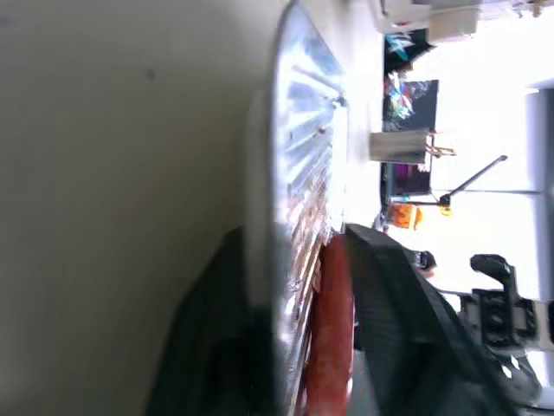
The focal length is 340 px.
distance from camera to pixel (332, 358): 0.11 m
true distance pixel (299, 376) to pixel (397, 301): 0.05 m
farthest of pixel (403, 263) and pixel (337, 397): pixel (337, 397)
pixel (196, 303) range from camera: 0.07 m
